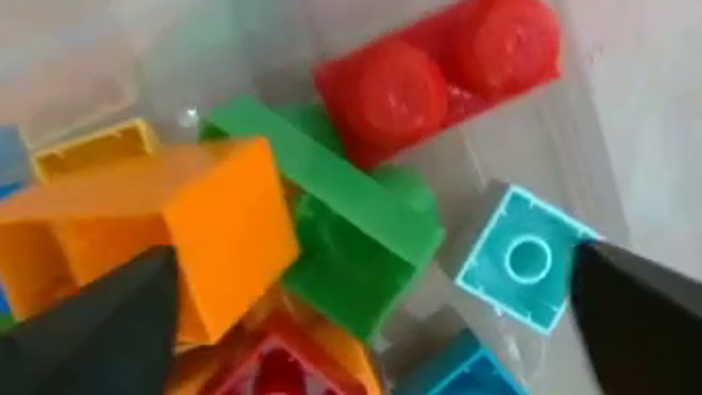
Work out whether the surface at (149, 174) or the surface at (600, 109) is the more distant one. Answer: the surface at (600, 109)
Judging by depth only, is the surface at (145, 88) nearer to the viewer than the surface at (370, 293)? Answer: no
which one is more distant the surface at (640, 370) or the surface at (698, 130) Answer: the surface at (698, 130)
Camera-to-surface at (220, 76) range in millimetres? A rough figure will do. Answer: 204 mm
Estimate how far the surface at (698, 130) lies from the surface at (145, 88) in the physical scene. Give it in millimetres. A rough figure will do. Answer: 173 mm
